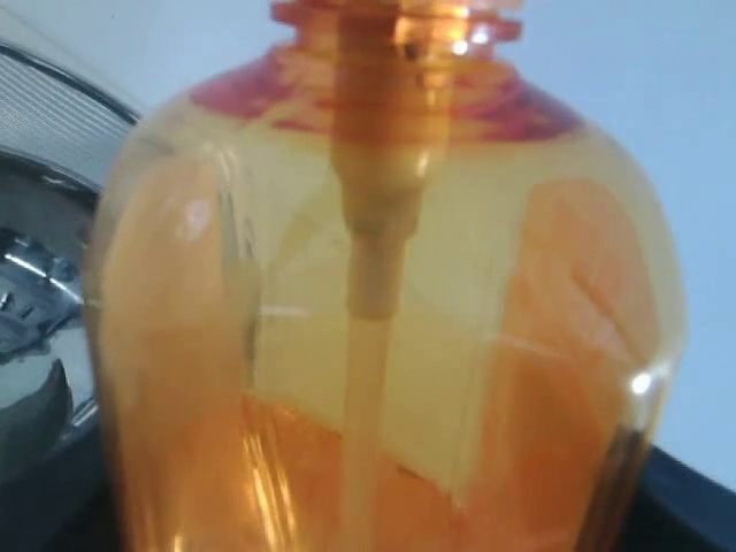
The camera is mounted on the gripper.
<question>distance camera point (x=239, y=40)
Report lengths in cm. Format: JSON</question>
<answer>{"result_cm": 42.8}</answer>
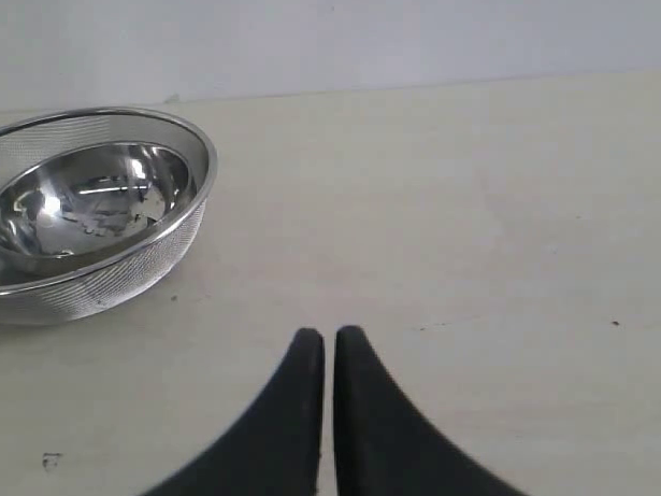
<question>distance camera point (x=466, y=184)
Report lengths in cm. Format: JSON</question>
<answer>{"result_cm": 45.8}</answer>
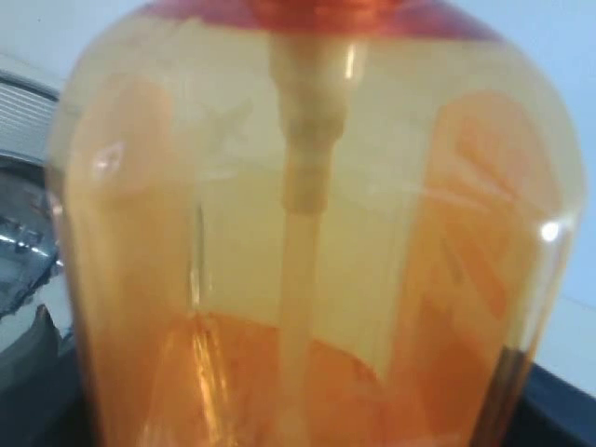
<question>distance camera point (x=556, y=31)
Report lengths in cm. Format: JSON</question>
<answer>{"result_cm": 33.0}</answer>
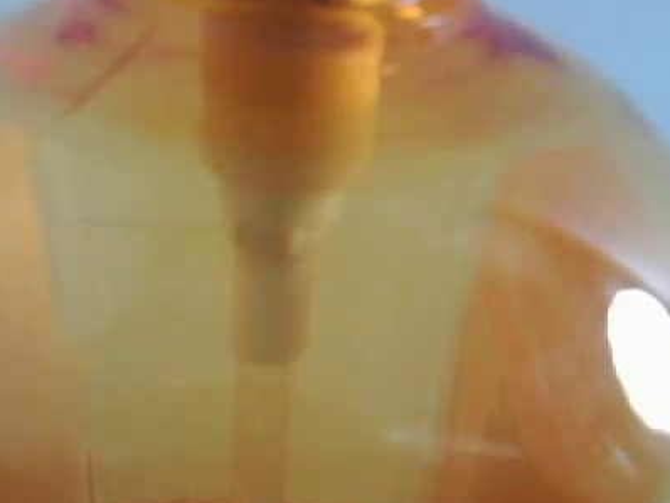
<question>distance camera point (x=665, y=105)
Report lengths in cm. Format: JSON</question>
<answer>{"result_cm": 50.8}</answer>
